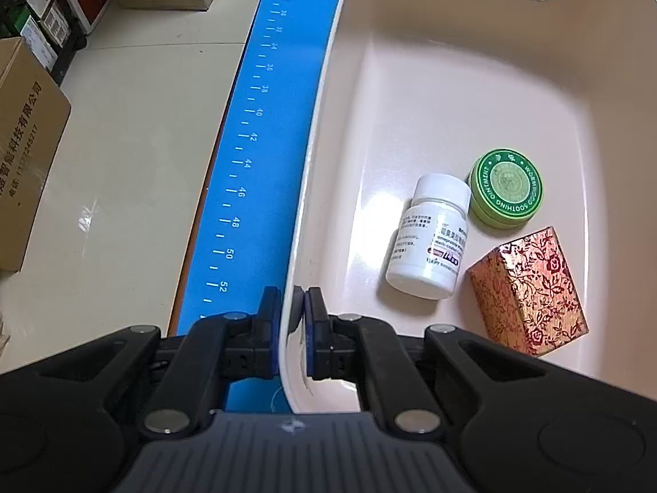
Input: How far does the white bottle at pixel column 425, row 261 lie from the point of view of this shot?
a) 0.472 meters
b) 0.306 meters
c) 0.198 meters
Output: c)
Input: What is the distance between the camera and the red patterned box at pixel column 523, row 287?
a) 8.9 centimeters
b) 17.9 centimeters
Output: b)
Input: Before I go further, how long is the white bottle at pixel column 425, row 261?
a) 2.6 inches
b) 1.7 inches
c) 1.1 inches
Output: a)
